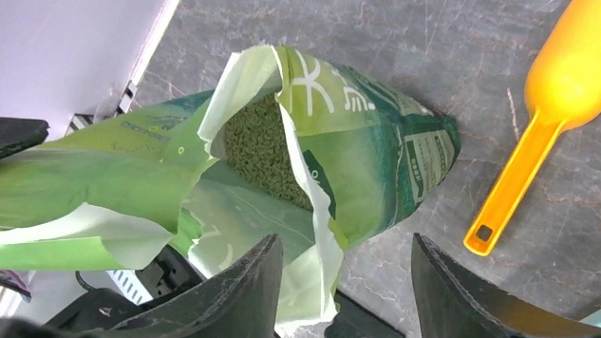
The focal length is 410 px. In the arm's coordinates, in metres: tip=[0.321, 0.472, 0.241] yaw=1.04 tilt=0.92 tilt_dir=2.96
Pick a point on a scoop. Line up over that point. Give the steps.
Scoop: pixel (589, 50)
Where the gripper would land: (453, 206)
Offset right in the image ≈ 0.098 m
Offset up in the image ≈ 0.108 m
Image right, in the arm's axes = (cos(yaw), sin(yaw)) = (cos(1.04), sin(1.04)) = (0.506, 0.862)
Image up, in the arm's axes = (-sin(yaw), cos(yaw)) = (-0.862, 0.506)
Move = offset right × image right + offset up × image up = 0.098 × (0.506, 0.862) + 0.108 × (-0.862, 0.506) = (-0.044, 0.139) m
New position = tip + move = (0.321, 0.472) + (-0.044, 0.139) = (0.277, 0.611) m
Distance to move = √((-0.044)² + 0.139²) = 0.146 m
Lined up to begin with (within 0.02 m)? 0.146 ≥ 0.02, so no
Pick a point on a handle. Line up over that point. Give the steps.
Handle: pixel (541, 133)
Where the gripper would land: (453, 206)
Offset right in the image ≈ 0.069 m
Offset up in the image ≈ 0.058 m
Image right, in the arm's axes = (cos(yaw), sin(yaw)) = (cos(1.04), sin(1.04)) = (0.506, 0.862)
Image up, in the arm's axes = (-sin(yaw), cos(yaw)) = (-0.862, 0.506)
Move = offset right × image right + offset up × image up = 0.069 × (0.506, 0.862) + 0.058 × (-0.862, 0.506) = (-0.015, 0.089) m
New position = tip + move = (0.321, 0.472) + (-0.015, 0.089) = (0.306, 0.561) m
Distance to move = √((-0.015)² + 0.089²) = 0.090 m
Lined up to begin with (within 0.02 m)? 0.090 ≥ 0.02, so no
